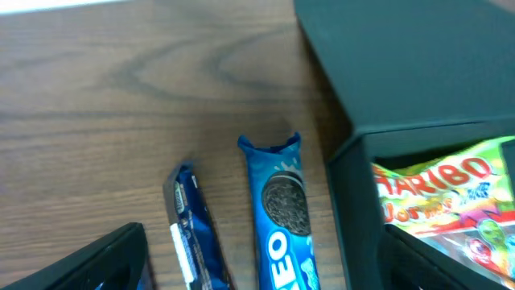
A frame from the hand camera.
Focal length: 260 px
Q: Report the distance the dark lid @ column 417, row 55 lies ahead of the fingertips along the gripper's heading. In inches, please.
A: About 5.7 inches, forward only.
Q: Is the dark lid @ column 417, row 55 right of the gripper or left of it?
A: That's right.
